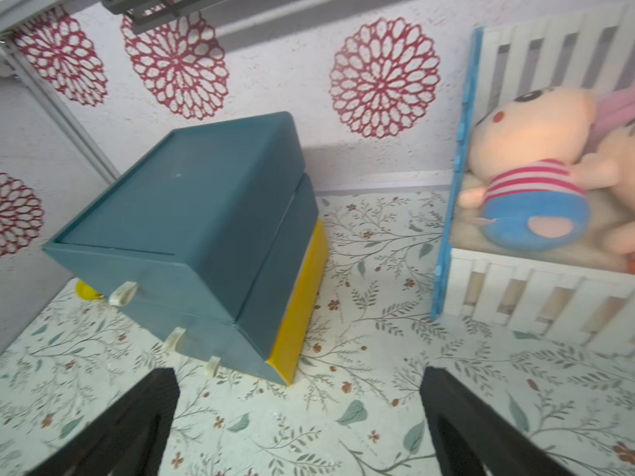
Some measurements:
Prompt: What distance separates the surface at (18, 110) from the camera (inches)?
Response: approximately 21.3 in

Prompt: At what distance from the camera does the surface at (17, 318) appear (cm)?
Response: approximately 55.5 cm

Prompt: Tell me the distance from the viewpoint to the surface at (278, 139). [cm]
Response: approximately 27.1 cm

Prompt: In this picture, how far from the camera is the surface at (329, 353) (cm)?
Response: approximately 34.1 cm

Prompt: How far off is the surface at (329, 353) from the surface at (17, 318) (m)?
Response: approximately 0.727 m

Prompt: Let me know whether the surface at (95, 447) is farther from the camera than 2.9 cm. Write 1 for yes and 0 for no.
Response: 1

